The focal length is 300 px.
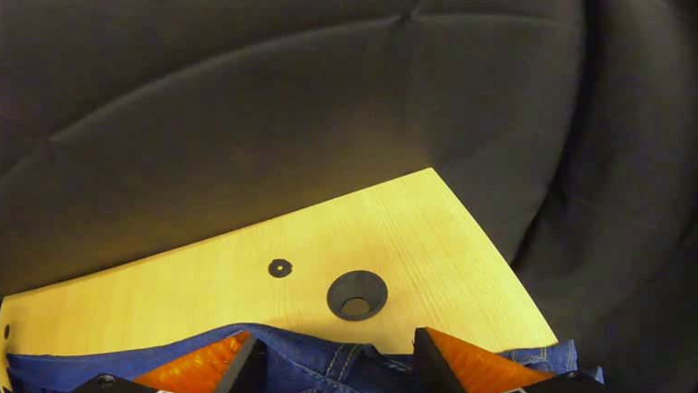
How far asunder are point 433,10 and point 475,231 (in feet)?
0.792

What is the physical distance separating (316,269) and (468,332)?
156mm

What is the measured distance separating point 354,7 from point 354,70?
2.40 inches

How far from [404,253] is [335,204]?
106mm

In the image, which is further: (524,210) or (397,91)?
(524,210)

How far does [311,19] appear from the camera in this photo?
17.3 centimetres

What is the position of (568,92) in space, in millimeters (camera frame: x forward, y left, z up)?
(305, -311, 168)

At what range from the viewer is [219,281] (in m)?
0.275

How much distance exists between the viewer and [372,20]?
190 mm

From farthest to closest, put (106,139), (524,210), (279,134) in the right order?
(524,210) > (279,134) > (106,139)

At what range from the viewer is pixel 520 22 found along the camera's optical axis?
223 mm

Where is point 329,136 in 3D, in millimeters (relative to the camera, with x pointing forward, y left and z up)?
(265, 18, 63)

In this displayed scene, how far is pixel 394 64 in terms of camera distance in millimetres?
230

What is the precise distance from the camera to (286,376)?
0.529ft

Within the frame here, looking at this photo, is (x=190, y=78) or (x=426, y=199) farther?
(x=426, y=199)

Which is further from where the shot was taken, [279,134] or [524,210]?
[524,210]

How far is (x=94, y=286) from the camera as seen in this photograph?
274 mm

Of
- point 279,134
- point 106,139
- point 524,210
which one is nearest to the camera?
point 106,139

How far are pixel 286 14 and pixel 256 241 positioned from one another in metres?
0.254

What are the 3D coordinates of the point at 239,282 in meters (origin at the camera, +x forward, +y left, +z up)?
(0.272, 0.111, -0.099)

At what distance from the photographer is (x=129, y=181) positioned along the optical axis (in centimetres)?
20.6

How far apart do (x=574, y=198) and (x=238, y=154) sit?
0.493 metres

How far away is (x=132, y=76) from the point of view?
14.5 centimetres
